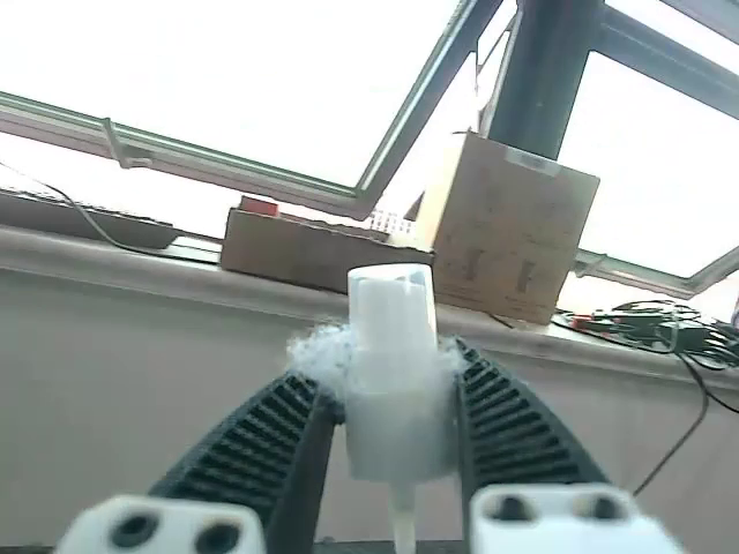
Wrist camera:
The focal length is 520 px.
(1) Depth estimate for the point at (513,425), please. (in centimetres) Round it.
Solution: 10
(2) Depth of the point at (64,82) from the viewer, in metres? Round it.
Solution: 0.68
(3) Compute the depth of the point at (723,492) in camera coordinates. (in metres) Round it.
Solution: 0.79
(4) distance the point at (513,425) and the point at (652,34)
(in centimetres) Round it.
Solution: 84
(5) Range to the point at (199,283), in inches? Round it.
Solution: 18
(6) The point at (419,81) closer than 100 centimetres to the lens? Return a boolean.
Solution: True
